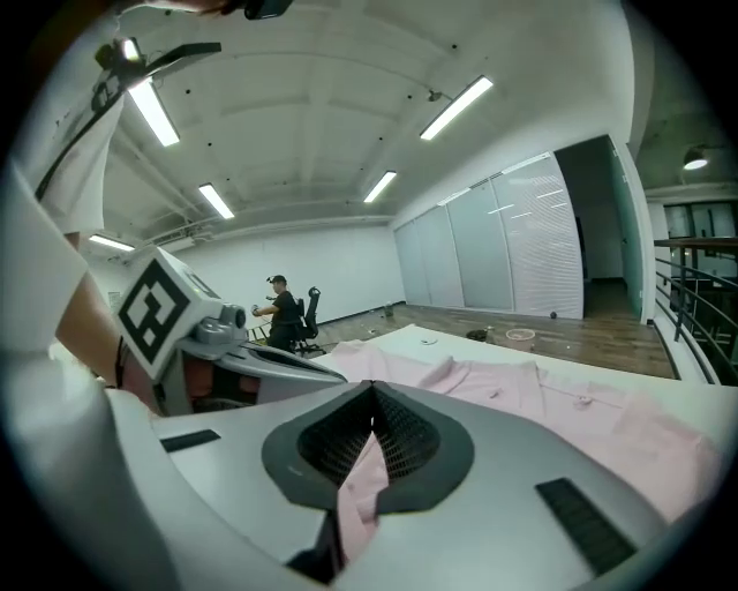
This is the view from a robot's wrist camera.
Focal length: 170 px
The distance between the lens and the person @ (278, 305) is 187.7 centimeters.
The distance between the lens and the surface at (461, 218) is 291.7 centimeters.
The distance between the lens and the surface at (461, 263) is 320.8 centimeters.
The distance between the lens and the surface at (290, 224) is 356.2 centimeters.
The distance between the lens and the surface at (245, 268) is 342.3 centimeters.
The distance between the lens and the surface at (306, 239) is 386.8 centimeters.
